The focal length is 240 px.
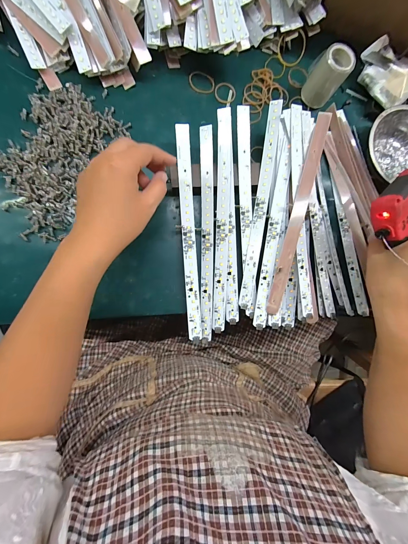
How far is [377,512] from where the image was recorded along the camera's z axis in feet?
0.715

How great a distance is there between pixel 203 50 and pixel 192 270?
0.294 meters

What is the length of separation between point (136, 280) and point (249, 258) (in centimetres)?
15.7

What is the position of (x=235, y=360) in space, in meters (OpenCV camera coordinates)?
(0.058, 0.163, 0.450)

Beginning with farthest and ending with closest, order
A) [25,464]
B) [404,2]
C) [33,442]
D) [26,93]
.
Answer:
[404,2] > [26,93] > [33,442] > [25,464]

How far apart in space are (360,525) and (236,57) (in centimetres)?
55.6

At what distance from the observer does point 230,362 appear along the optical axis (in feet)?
1.470

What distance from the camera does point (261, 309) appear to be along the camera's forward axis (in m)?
0.336

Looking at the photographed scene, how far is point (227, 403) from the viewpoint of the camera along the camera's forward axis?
30.5cm

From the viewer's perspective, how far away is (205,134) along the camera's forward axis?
0.321 m

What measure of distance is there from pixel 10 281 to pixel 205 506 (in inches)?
12.96

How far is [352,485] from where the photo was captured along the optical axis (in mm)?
248

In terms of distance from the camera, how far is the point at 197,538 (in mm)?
152

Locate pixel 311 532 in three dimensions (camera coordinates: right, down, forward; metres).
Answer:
(0.075, 0.181, 0.170)

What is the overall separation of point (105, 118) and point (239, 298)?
30.6 centimetres

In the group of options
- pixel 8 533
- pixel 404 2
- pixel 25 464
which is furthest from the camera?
pixel 404 2

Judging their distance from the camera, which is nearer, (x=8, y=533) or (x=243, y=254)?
(x=8, y=533)

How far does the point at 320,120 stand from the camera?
0.337 m

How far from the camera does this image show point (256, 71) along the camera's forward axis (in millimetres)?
375

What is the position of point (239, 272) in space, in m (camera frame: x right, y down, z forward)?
(0.050, 0.001, 0.342)

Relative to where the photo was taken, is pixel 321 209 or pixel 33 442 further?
pixel 321 209

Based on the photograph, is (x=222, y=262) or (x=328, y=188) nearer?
(x=222, y=262)

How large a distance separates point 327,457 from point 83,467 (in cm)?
23.5
